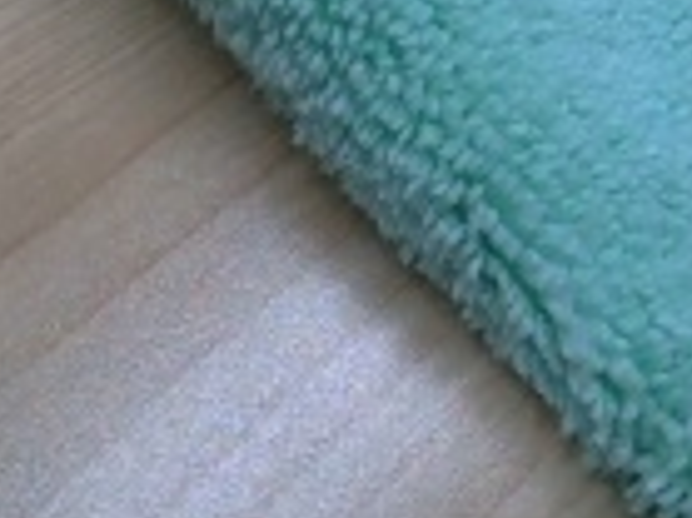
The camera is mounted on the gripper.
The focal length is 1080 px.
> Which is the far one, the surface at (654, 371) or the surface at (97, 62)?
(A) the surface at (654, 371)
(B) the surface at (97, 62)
B
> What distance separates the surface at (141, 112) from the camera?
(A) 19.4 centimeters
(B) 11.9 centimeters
B
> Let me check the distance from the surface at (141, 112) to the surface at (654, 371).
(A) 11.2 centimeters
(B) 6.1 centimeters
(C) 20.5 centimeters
B
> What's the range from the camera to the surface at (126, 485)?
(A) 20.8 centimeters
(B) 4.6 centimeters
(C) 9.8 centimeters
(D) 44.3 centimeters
C
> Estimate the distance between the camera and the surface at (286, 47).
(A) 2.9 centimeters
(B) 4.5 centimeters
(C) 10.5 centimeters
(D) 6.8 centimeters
C
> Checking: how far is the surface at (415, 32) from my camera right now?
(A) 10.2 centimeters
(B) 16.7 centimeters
A
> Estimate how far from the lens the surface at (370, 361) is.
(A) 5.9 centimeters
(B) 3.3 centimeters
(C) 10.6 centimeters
C
